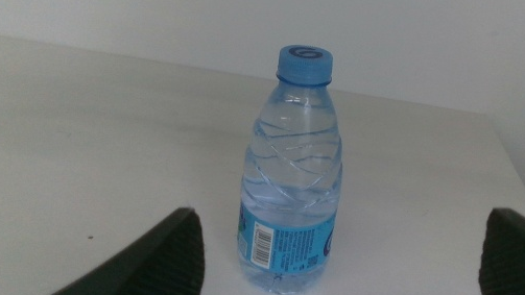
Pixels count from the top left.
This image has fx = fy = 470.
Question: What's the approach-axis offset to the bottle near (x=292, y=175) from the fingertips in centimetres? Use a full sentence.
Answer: Measured along the approach axis, the fingertips are short of the bottle near (x=292, y=175) by 14.6 cm.

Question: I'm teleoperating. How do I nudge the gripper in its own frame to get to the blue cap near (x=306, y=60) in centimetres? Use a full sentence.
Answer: To land the fingertips on the blue cap near (x=306, y=60), translate the gripper 1.6 cm left, 0.5 cm up and 16.0 cm forward.

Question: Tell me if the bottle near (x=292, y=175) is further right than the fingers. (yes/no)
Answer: no

